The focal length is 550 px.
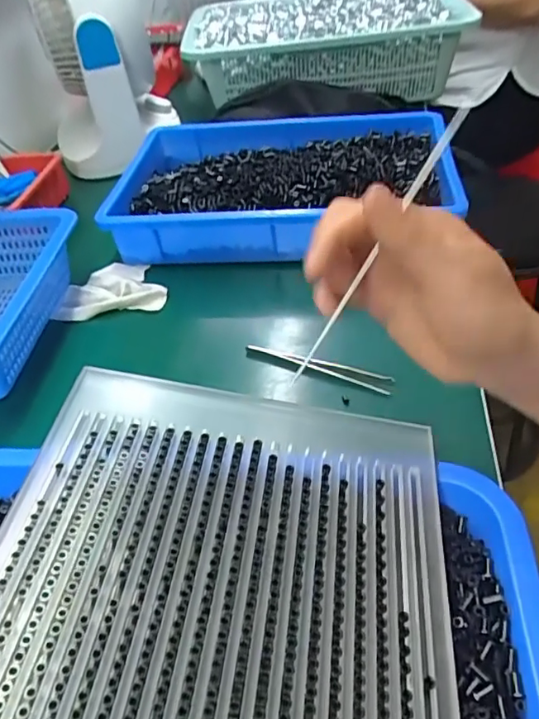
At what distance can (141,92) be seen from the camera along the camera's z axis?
85.5 centimetres

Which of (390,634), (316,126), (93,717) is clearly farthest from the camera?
(316,126)

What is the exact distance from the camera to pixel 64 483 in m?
0.299

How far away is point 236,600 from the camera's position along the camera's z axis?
264 mm

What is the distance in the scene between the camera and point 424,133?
0.688 m

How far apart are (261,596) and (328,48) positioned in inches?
31.16

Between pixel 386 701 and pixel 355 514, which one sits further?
pixel 355 514

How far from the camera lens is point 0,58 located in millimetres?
795

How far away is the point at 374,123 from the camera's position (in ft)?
2.262

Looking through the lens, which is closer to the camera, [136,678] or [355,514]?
[136,678]

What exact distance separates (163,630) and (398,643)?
109mm

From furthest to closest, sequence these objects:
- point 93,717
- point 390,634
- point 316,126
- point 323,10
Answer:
point 323,10
point 316,126
point 390,634
point 93,717

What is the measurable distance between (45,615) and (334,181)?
1.619 feet

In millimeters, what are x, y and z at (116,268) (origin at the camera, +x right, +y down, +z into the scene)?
(-164, -98, 588)

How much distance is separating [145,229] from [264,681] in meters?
0.436

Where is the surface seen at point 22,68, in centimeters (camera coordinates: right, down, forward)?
(-35.8, -42.3, 80.0)

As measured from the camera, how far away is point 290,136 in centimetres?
70.7

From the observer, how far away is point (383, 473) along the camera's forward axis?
1.070 feet

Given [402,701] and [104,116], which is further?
[104,116]

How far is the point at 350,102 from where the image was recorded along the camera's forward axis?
734 mm

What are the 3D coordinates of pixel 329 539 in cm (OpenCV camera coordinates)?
(3.2, 9.5, 29.1)

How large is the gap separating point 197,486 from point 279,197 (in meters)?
0.384

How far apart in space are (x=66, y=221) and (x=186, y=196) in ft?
0.426
